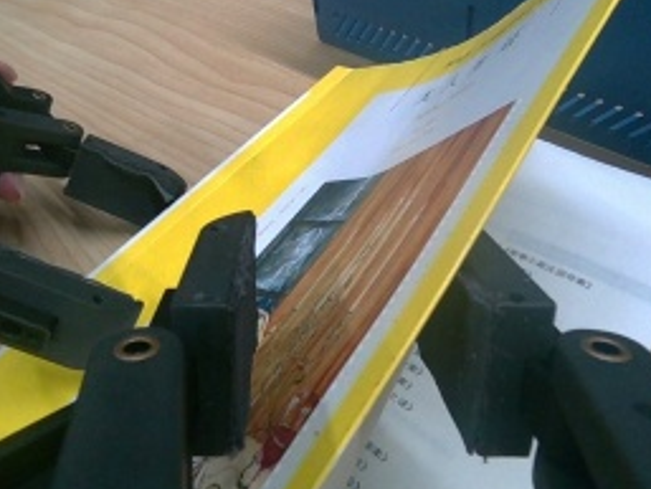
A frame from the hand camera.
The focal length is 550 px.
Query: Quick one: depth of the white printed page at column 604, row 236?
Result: 18.0 cm
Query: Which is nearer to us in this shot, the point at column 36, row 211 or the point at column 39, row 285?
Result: The point at column 39, row 285
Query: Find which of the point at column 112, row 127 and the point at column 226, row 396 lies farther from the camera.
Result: The point at column 112, row 127
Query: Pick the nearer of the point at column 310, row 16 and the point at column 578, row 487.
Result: The point at column 578, row 487
